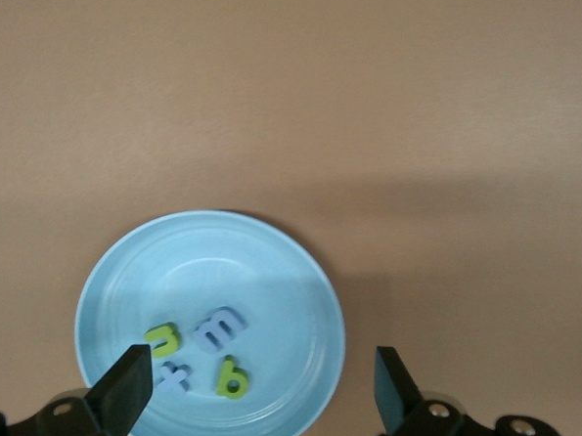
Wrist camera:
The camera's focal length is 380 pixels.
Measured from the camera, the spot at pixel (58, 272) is 29.7 centimeters away.
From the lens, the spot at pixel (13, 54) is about 27.7 centimeters away.
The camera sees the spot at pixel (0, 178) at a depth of 28.7 centimeters.
